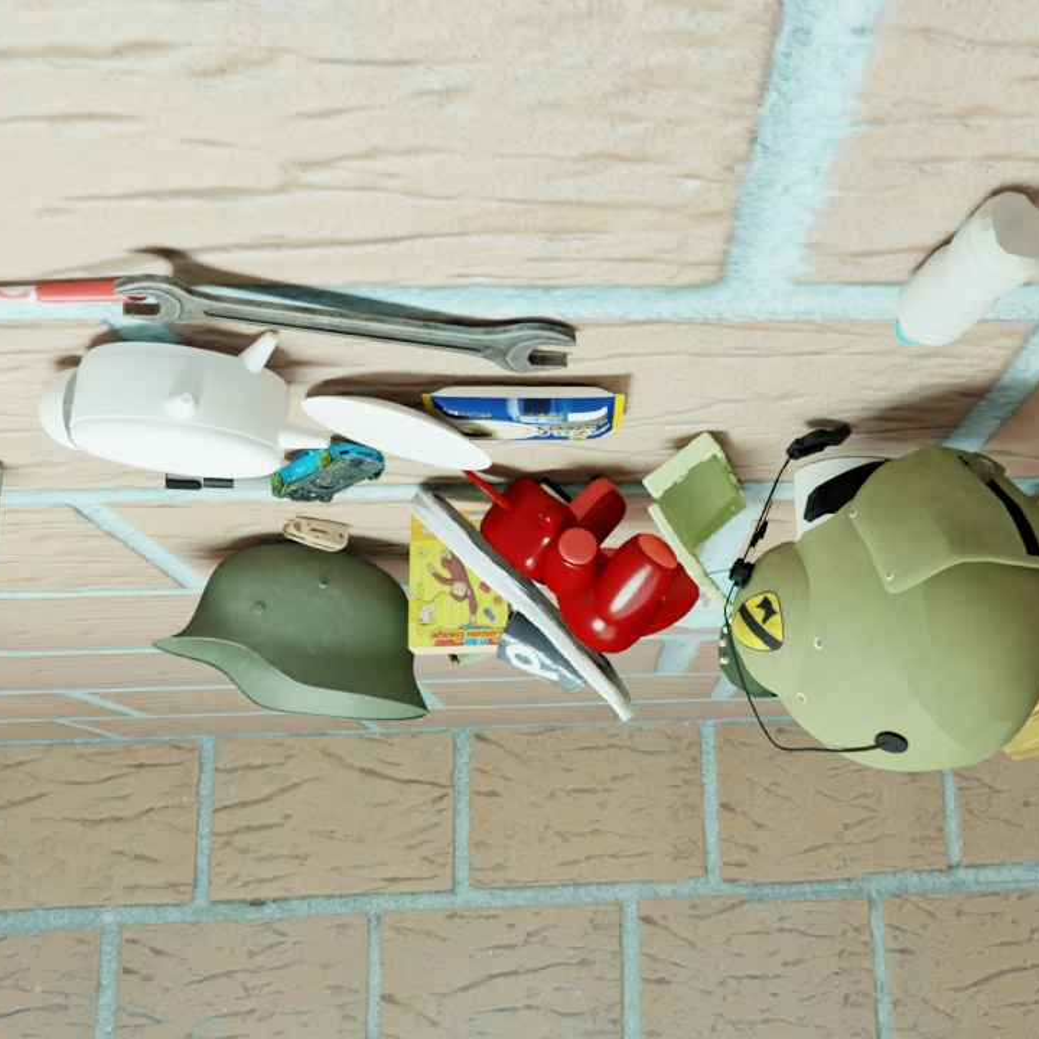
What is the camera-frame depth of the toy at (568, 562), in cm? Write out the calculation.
Edge pixels: (466, 471), (630, 646)
Actual size across the view ≈ 20.3 cm
Size in pixels = √((630 − 466)² + (646 − 471)²) = 240 px
Focal length ≈ 1320 px
Depth = focal length × actual size / size in pixels = 1320 × 20.3 / 240 = 111.7 cm
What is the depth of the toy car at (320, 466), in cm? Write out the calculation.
Edge pixels: (271, 490), (382, 455)
Actual size across the view ≈ 9.1 cm
Size in pixels = √((382 − 271)² + (490 − 455)²) = 116 px
Depth = focal length × actual size / size in pixels = 1320 × 9.1 / 116 = 103.6 cm
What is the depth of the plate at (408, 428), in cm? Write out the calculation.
Edge pixels: (301, 406), (490, 457)
Actual size across the view ≈ 13.8 cm
Size in pixels = √((490 − 301)² + (457 − 406)²) = 196 px
Depth = focal length × actual size / size in pixels = 1320 × 13.8 / 196 = 92.9 cm
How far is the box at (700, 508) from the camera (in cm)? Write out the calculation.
Edge pixels: (647, 474), (723, 605)
Actual size across the view ≈ 12.5 cm
Size in pixels = √((723 − 647)² + (605 − 474)²) = 151 px
Depth = focal length × actual size / size in pixels = 1320 × 12.5 / 151 = 109.3 cm
